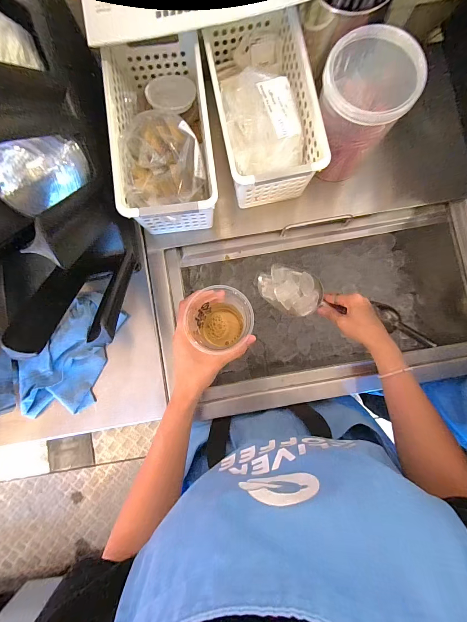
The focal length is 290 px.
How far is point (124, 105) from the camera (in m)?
0.382
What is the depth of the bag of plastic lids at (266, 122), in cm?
40.5
